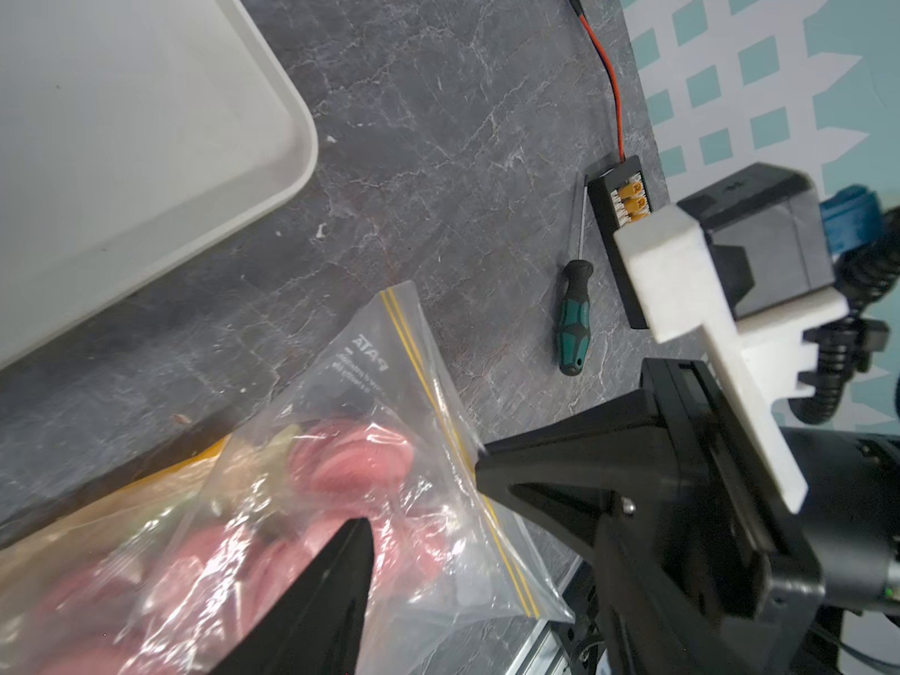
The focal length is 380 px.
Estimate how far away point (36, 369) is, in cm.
13.5
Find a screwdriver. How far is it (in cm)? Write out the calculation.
Position in the image: (573, 327)
Edges: (571, 376), (580, 173)
Apparent size = sqrt((580 - 571)**2 + (376 - 173)**2) = 203 px
True size ~ 16.7 cm
Distance = focal length * true size / apparent size = 380 * 16.7 / 203 = 31.3 cm
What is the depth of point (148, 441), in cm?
15.4
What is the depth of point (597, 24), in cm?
35.0
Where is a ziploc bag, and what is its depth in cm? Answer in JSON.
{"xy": [363, 441], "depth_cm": 17.7}
